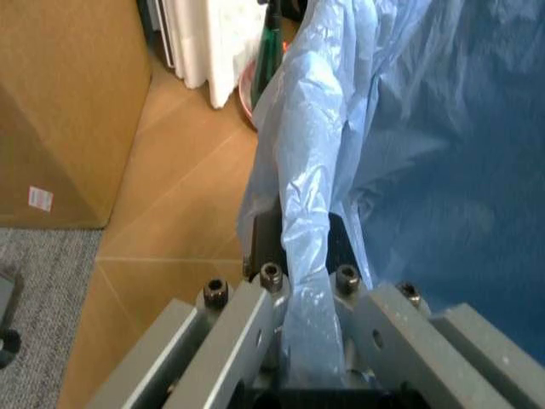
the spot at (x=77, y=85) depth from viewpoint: 408 mm.
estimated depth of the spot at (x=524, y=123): 180 mm.
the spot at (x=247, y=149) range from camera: 615 mm.
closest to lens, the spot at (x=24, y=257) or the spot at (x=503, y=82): The spot at (x=503, y=82).
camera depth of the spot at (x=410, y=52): 184 mm.
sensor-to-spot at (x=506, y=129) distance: 187 mm.
